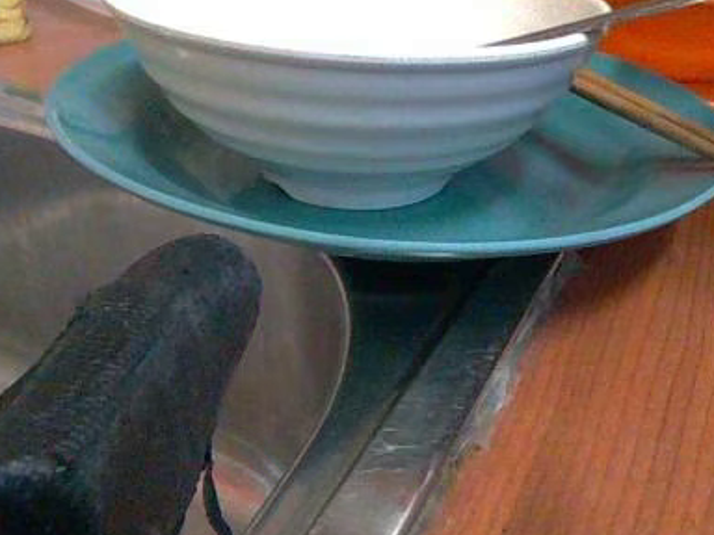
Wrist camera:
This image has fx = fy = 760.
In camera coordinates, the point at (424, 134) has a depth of 0.197 metres.
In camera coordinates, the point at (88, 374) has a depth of 0.068 metres.
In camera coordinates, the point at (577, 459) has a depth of 0.171 metres.
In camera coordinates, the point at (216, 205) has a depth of 0.206 metres.
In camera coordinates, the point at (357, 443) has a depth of 0.175 metres.
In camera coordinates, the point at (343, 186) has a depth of 0.225 metres.
